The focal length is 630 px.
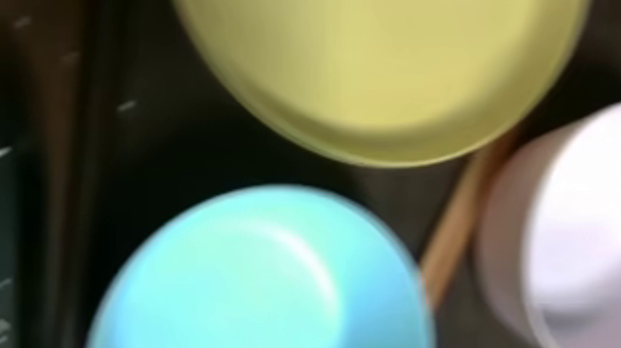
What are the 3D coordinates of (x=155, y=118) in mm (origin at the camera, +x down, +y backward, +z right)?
(-20, -233, -58)

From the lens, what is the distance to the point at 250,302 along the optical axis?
24.6 centimetres

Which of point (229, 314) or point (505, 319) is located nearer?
point (229, 314)

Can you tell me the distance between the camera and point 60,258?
0.716 feet

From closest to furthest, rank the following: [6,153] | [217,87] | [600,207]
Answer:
[6,153], [217,87], [600,207]

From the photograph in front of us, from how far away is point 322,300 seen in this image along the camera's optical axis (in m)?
0.26

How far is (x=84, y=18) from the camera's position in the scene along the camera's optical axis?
0.22 m

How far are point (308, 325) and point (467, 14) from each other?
151 mm

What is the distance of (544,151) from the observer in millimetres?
270

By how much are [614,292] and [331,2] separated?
194 millimetres

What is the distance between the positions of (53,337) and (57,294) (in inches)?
0.62

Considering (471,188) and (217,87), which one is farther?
(471,188)

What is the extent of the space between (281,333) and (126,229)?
0.08m

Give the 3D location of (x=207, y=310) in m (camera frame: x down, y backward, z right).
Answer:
(0.053, -0.239, -0.040)

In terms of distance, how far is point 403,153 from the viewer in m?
0.26

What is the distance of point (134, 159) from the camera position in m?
0.23

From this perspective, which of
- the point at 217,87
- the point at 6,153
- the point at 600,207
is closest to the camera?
the point at 6,153

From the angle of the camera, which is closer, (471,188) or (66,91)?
(66,91)

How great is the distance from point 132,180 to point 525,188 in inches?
6.15

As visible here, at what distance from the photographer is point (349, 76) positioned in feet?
0.87

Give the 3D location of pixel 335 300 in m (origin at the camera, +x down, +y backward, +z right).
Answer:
(0.052, -0.258, 0.010)

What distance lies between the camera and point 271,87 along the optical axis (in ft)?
0.82

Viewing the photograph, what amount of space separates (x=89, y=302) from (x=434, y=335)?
152 mm
